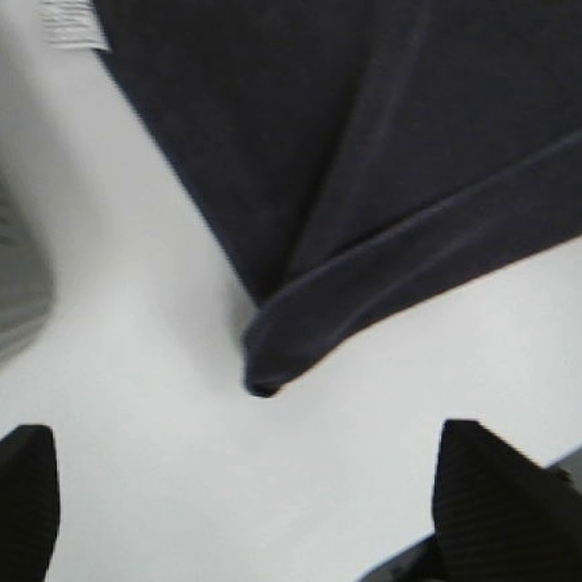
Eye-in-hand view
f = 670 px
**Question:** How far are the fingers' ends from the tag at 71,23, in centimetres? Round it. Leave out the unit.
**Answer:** 31

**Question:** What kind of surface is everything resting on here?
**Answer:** a plain white surface

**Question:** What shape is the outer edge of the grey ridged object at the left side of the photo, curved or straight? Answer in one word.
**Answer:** curved

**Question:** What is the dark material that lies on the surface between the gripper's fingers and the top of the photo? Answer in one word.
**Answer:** cloth

